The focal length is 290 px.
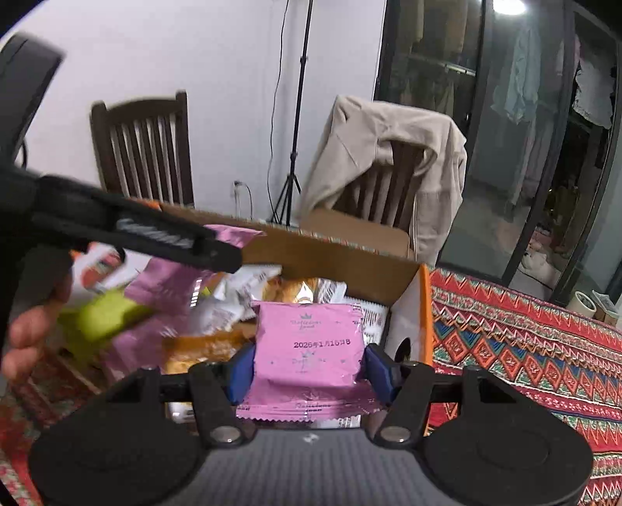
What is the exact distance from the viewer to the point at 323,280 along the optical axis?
0.27 m

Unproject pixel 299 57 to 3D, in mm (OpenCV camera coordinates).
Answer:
(-63, -1152, 1165)

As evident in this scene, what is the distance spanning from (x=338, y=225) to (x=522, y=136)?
5.436ft

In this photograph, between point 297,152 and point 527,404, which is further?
point 297,152

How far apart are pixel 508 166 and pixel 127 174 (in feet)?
7.00

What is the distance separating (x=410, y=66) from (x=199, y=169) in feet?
4.33

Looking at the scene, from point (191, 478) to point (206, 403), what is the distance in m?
0.03

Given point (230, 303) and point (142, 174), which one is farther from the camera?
point (142, 174)

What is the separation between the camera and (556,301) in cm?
155.9

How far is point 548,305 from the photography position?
1.120 ft

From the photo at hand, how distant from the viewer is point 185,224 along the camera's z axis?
12.8 centimetres

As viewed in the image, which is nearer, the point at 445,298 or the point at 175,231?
the point at 175,231

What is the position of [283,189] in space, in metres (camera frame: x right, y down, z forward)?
(-0.168, -0.538, 1.634)

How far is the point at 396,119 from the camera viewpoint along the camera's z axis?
820 millimetres

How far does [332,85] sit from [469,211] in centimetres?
117.4

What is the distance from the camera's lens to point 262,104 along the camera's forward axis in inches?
49.12

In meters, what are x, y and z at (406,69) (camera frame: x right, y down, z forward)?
(0.548, -1.236, 1.286)

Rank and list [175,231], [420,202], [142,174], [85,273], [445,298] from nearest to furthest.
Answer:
1. [175,231]
2. [85,273]
3. [445,298]
4. [142,174]
5. [420,202]

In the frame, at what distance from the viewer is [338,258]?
0.28 metres

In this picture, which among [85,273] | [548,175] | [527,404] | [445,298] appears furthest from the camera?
[548,175]

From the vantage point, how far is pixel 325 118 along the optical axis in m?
1.38

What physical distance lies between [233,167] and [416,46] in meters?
1.28

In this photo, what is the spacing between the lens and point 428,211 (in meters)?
0.91
